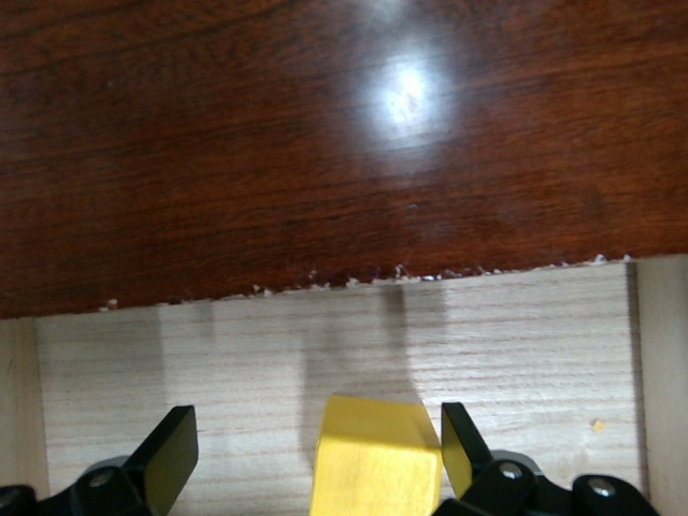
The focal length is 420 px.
Robot, is the yellow block near column 377, row 466 under 5 cm from your finger tips?

yes

